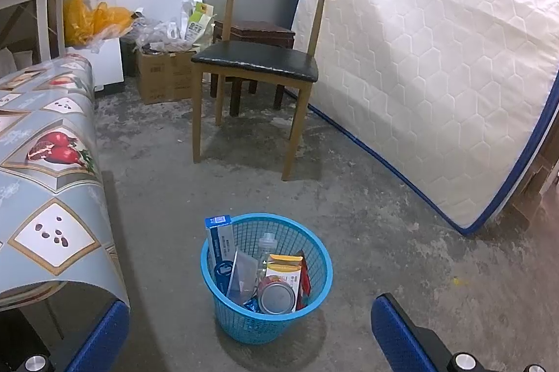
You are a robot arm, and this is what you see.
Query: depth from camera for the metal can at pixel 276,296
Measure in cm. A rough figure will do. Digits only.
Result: 49
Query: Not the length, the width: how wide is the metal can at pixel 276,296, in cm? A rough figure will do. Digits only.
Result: 6
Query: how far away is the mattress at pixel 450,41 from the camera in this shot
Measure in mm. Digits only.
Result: 826
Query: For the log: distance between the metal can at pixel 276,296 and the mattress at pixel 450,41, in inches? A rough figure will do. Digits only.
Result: 46
